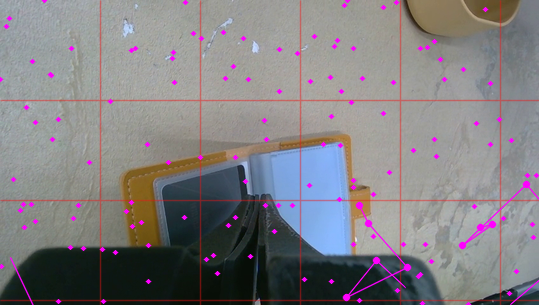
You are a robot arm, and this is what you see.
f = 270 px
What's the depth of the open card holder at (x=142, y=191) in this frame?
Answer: About 5.1 in.
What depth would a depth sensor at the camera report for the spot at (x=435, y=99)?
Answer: About 10.1 in.
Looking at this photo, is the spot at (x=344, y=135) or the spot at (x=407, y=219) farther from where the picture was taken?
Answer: The spot at (x=407, y=219).
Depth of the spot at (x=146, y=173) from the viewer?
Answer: About 5.2 in.
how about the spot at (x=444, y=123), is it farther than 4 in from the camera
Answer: Yes.
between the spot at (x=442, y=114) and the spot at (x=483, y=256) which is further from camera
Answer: The spot at (x=483, y=256).
